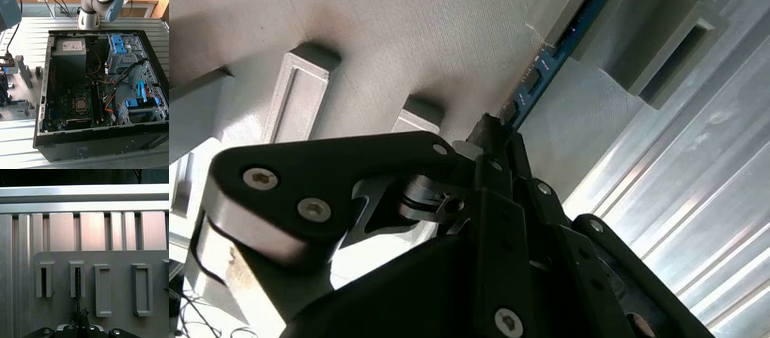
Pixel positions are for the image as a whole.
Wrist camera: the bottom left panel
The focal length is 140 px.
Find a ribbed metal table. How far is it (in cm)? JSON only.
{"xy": [60, 232], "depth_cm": 17.7}
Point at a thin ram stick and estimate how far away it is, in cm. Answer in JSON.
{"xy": [77, 283], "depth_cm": 14.8}
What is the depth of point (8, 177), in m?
1.024
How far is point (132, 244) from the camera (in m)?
0.176
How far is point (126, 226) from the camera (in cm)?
17.8
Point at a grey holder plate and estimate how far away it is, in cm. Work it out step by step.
Location: (119, 257)
Edge pixels: (105, 251), (105, 330)
Span in pixels = 330 - 251 = 79 px
True span: about 9.6 cm
Depth = focal length * true span / span in pixels = 140 * 9.6 / 79 = 17.0 cm
